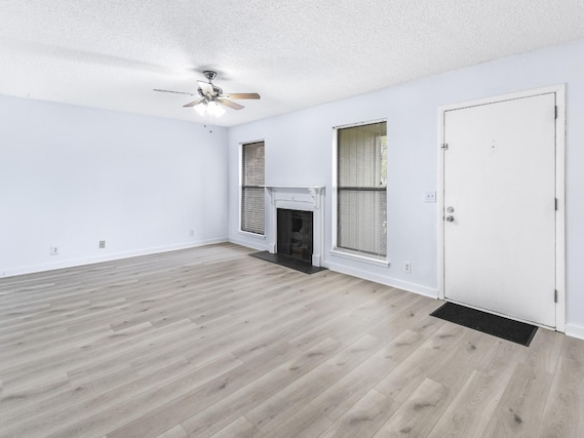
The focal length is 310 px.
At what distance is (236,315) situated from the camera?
312 cm

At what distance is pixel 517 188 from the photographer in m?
2.82

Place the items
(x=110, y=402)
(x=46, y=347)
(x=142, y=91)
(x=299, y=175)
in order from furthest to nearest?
(x=299, y=175), (x=142, y=91), (x=46, y=347), (x=110, y=402)

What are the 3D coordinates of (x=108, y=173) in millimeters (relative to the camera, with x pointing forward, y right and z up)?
(5333, -3075, 760)

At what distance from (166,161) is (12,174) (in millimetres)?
2159

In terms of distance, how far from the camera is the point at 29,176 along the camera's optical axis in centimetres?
467

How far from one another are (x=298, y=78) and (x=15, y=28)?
250 centimetres

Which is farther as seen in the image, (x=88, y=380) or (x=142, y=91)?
(x=142, y=91)

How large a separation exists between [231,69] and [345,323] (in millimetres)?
2890

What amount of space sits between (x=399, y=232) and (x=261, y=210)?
3.14m

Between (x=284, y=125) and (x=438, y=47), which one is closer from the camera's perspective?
(x=438, y=47)

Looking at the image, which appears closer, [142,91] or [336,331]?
[336,331]

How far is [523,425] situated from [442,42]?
286 centimetres

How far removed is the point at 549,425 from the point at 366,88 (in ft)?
11.9

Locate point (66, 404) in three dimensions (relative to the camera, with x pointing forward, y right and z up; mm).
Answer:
(1891, -1332, -1100)

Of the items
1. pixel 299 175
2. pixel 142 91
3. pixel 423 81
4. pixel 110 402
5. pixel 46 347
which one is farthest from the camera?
pixel 299 175

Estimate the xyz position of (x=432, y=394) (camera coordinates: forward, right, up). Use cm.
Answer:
(188, 88, -110)

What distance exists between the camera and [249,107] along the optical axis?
16.3 feet

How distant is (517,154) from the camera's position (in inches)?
110

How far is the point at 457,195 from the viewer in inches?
128

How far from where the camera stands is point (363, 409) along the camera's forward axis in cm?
177

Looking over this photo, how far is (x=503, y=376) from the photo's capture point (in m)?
2.03

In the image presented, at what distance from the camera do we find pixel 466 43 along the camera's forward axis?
2633 millimetres
